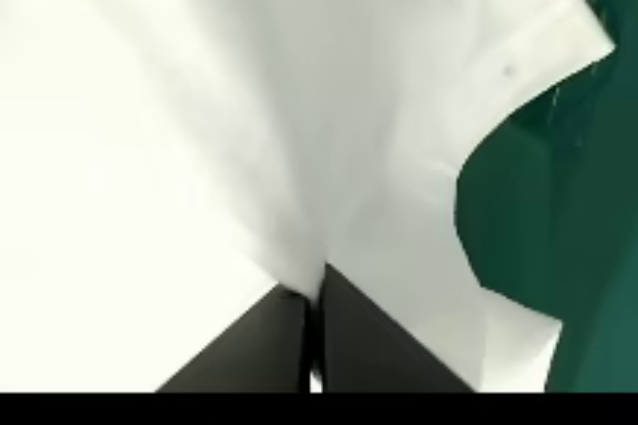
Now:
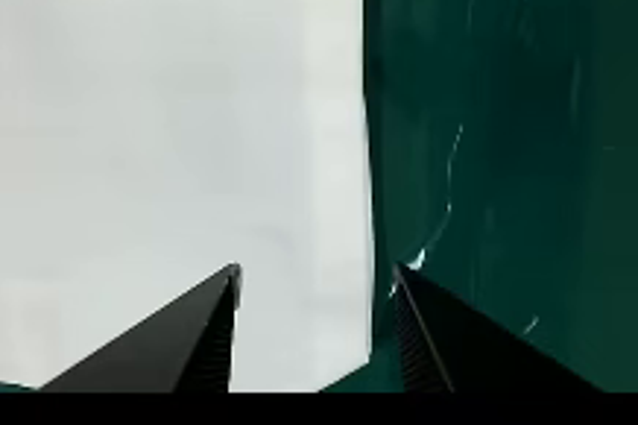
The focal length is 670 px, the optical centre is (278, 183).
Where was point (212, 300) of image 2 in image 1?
on the gripper
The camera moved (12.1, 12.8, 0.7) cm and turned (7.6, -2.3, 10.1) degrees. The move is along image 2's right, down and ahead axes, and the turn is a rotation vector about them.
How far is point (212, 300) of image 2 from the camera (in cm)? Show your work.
Match in image 1: it moves with the camera, so can't triangulate
Depth by eye ≈ 14.0 cm
